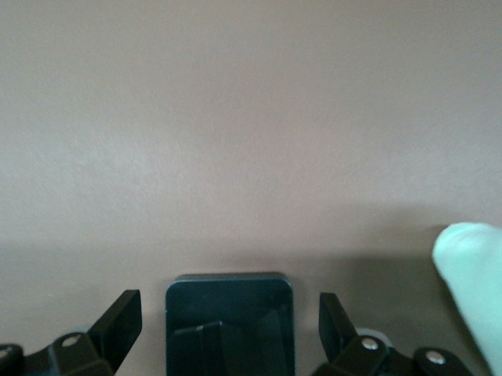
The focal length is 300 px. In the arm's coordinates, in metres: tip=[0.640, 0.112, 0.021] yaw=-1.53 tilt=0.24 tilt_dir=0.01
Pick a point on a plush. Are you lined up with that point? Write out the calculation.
Plush: pixel (471, 273)
Spot straight below the gripper: (234, 293)
Gap right in the picture ~ 0.123 m
Gap up in the picture ~ 0.012 m
Picture right, in the arm's axes = (cos(yaw), sin(yaw)) = (cos(-1.53), sin(-1.53)) = (0.041, -0.999)
Picture up, in the arm's axes = (-sin(yaw), cos(yaw)) = (0.999, 0.041)
Move = gap right * picture right + gap up * picture up = 0.123 * (0.041, -0.999) + 0.012 * (0.999, 0.041) = (0.017, -0.122) m
Target = tip + move = (0.640, 0.112) + (0.017, -0.122) = (0.657, -0.010) m
Length of the move = sqrt(0.017**2 + (-0.122)**2) = 0.123 m
Lined up (within 0.02 m)? 0.123 >= 0.02, so no
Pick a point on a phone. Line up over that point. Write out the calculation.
Phone: pixel (229, 313)
Spot straight below the gripper: (234, 293)
Gap right in the picture ~ -0.003 m
Gap up in the picture ~ -0.013 m
Picture right, in the arm's axes = (cos(yaw), sin(yaw)) = (cos(-1.53), sin(-1.53)) = (0.041, -0.999)
Picture up, in the arm's axes = (-sin(yaw), cos(yaw)) = (0.999, 0.041)
Move = gap right * picture right + gap up * picture up = -0.003 * (0.041, -0.999) + (-0.013) * (0.999, 0.041) = (-0.013, 0.002) m
Target = tip + move = (0.640, 0.112) + (-0.013, 0.002) = (0.627, 0.114) m
Length of the move = sqrt((-0.013)**2 + 0.002**2) = 0.013 m
Lined up to begin with (within 0.02 m)? 0.013 < 0.02, so yes
